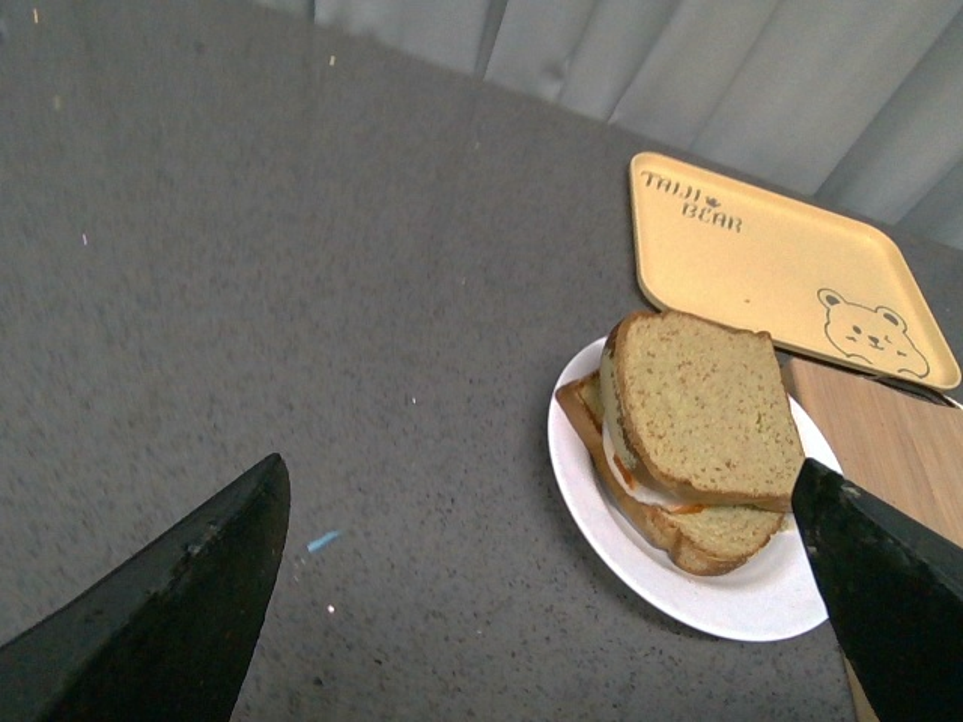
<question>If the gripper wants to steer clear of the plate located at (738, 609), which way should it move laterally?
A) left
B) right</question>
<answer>A)</answer>
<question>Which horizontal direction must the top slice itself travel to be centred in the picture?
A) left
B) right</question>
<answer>A)</answer>
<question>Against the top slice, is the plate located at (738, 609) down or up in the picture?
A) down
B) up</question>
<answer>A)</answer>
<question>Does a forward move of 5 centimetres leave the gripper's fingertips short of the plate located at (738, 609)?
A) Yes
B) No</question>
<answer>A)</answer>
